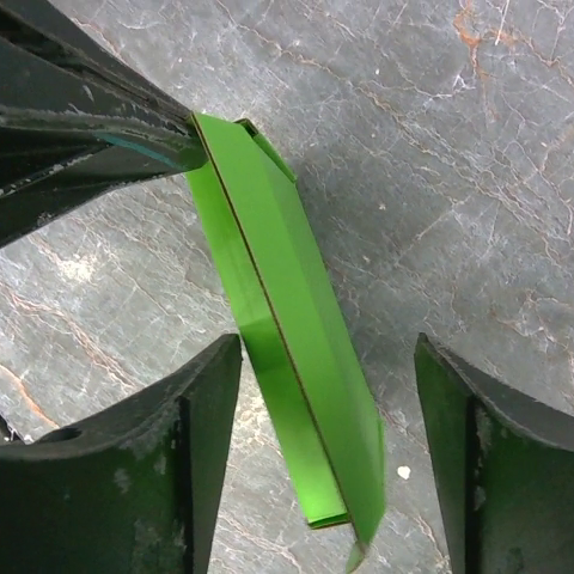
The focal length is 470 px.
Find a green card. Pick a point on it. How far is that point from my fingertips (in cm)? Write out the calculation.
Where the fingertips would meet: pixel (326, 345), depth ≈ 14.9 cm
Green card: pixel (318, 401), depth ≈ 13.3 cm
Ahead = object depth - fingertip depth = 13.3 - 14.9 = -1.6 cm
Right of the fingertips ≈ -0.2 cm
Down from the fingertips ≈ 1.4 cm
Straight-line distance = √(ahead² + right² + down²) = √((-1.6)² + (-0.2)² + 1.4²) = 2.1 cm
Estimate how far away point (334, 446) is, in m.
0.133
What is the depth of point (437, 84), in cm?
21.9
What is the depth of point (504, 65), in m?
0.218
